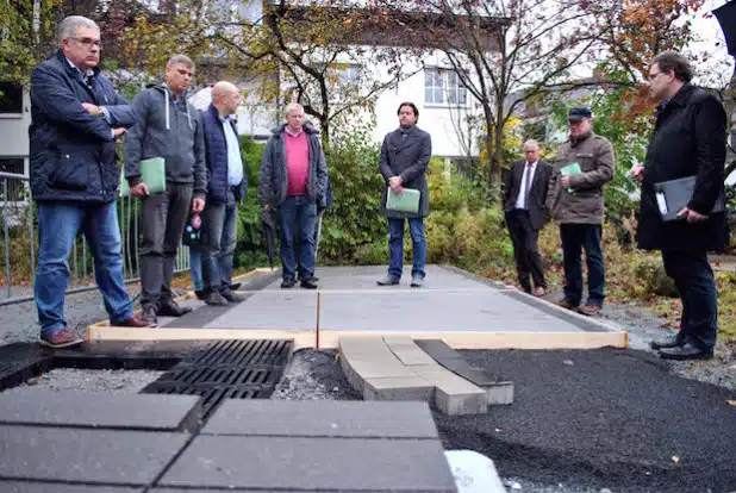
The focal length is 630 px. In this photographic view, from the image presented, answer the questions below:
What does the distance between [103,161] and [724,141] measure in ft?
12.0

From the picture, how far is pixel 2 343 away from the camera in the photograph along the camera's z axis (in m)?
4.02

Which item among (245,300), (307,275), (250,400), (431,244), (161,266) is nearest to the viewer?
(250,400)

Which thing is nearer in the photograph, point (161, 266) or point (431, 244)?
point (161, 266)

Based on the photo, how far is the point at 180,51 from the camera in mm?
11805

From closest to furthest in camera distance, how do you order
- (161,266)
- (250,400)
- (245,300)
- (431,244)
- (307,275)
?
(250,400), (161,266), (245,300), (307,275), (431,244)

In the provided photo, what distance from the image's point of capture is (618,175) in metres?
13.7

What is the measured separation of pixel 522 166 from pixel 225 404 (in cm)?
580

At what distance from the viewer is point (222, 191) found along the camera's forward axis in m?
5.26

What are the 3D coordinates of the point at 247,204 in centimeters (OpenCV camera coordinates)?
(-210, -73, 1095)

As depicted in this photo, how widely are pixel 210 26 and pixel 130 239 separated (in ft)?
19.4

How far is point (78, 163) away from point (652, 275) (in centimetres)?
605

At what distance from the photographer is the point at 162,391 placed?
2594 mm

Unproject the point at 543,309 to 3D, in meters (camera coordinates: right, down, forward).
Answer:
(1.40, 0.50, 5.04)

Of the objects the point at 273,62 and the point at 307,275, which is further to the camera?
the point at 273,62

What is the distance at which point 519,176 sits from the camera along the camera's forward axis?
7.11m

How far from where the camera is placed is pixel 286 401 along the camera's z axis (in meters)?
2.05

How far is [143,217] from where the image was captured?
4.33 metres

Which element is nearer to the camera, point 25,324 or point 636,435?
point 636,435

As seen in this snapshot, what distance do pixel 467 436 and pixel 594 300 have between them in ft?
12.0

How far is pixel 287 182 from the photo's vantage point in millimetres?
6320

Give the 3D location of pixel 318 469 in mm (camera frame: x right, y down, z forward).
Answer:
(-119, 537, 1518)

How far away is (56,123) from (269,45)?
336 inches
